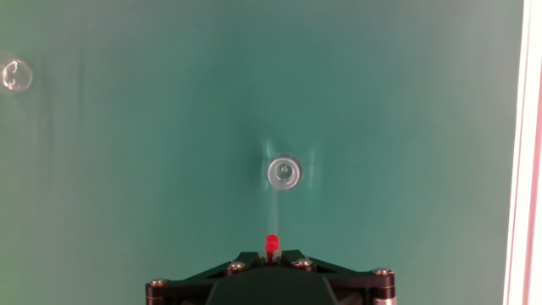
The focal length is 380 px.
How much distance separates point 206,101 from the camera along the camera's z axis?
1.683ft

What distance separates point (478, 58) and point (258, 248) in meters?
0.38

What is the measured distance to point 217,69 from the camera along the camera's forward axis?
510 millimetres

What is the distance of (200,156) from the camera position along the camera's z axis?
1.698ft

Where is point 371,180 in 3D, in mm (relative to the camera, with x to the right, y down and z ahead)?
(129, 29, 506)

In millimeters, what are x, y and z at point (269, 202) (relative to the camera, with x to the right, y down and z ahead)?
(-6, 60, 516)

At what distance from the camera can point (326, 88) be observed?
0.50 metres

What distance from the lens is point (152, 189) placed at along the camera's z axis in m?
0.52

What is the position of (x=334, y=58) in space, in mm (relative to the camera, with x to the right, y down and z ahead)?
(79, -131, 501)

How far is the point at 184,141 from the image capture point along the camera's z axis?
0.52 metres

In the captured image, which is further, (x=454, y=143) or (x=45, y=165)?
(x=45, y=165)

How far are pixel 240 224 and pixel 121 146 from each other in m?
0.19

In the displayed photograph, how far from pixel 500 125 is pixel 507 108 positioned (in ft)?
0.08

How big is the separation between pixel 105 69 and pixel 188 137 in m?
0.14

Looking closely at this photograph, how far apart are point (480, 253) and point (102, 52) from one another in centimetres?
56.8

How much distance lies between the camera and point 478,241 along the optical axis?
0.50 metres

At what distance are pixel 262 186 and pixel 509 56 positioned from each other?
0.36 m

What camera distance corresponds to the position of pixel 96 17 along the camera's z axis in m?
0.52

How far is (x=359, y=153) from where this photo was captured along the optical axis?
50.5 centimetres

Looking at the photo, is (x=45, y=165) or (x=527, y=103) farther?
(x=45, y=165)
